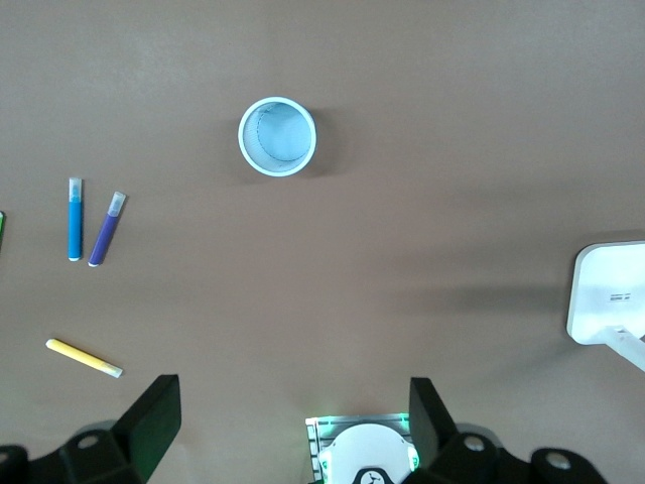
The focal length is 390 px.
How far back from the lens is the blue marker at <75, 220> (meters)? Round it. 0.59
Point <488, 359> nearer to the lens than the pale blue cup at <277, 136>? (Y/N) N
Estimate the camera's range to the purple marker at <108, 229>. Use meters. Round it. 0.59
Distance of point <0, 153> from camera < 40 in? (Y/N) Y
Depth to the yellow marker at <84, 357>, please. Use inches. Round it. 26
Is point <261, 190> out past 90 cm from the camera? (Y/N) N
